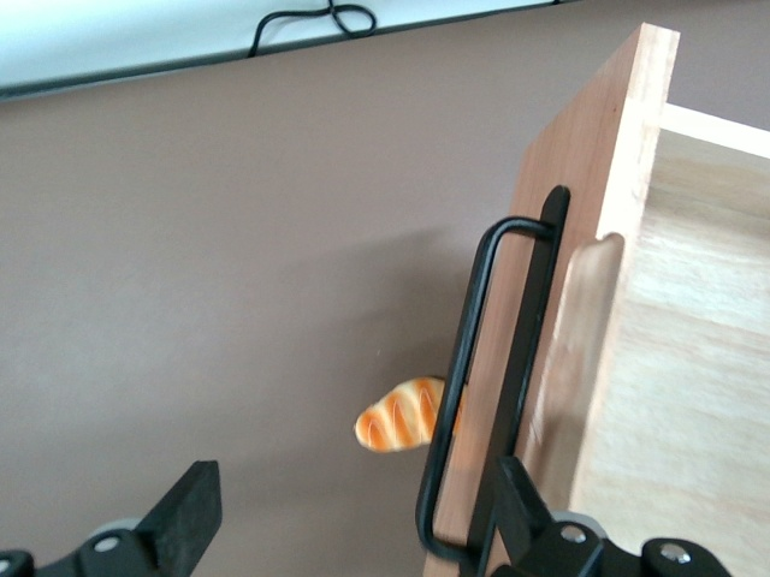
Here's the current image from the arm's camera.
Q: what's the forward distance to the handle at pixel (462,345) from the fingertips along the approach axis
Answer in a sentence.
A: The approach depth from the fingertips to the handle at pixel (462,345) is about 6.5 cm.
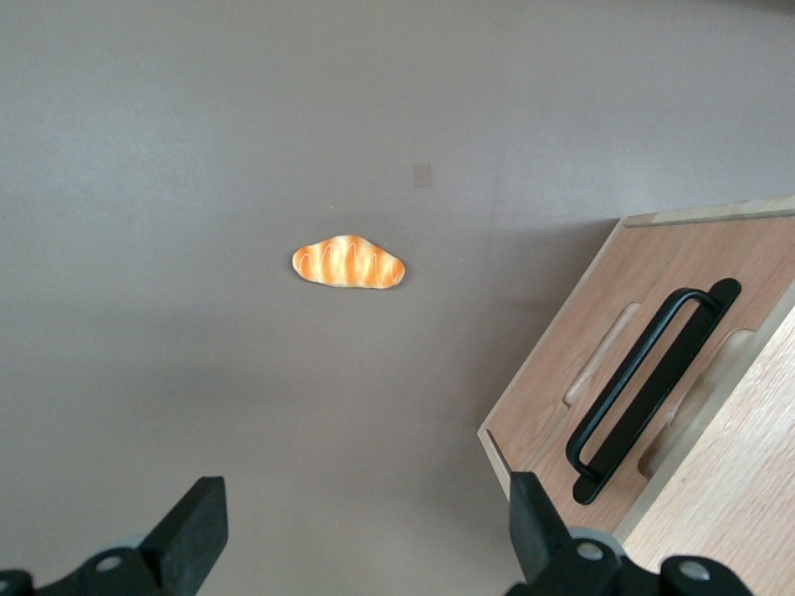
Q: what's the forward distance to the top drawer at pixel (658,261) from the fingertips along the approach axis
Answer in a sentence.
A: The approach depth from the fingertips to the top drawer at pixel (658,261) is about 31.6 cm.
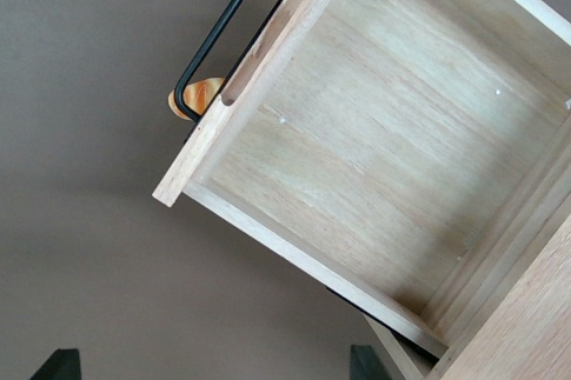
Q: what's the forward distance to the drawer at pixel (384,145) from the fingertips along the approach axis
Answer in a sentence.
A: The approach depth from the fingertips to the drawer at pixel (384,145) is about 28.6 cm.
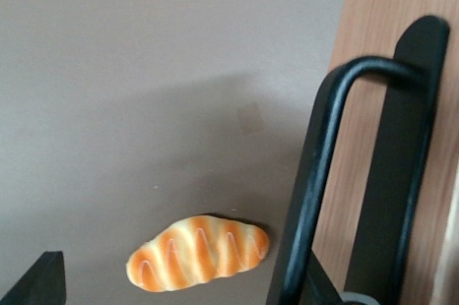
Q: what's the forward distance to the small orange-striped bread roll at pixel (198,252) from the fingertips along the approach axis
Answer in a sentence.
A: The approach depth from the fingertips to the small orange-striped bread roll at pixel (198,252) is about 16.6 cm.
